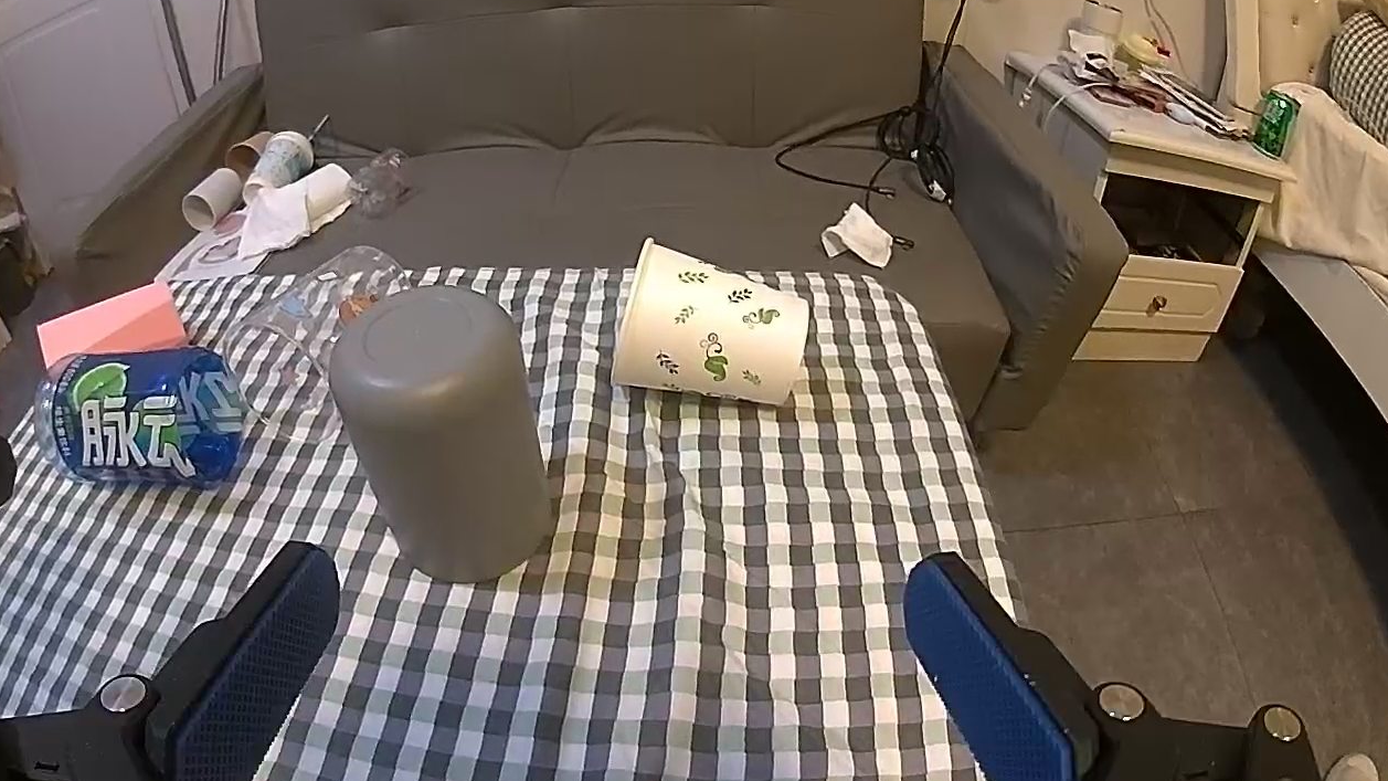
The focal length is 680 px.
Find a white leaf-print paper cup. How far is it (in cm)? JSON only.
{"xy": [701, 327], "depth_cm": 29.8}
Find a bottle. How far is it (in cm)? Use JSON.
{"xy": [137, 417], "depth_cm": 26.1}
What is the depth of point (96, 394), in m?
0.26
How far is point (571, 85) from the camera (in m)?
1.04
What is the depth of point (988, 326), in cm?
71.6
